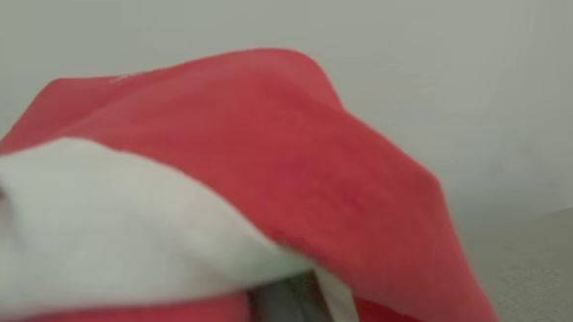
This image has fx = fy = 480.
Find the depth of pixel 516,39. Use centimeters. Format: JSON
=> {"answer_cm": 68.7}
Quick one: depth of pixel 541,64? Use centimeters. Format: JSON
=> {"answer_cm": 72.7}
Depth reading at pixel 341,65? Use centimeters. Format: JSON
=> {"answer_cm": 59.0}
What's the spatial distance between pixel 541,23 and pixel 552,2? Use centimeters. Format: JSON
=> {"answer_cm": 3.1}
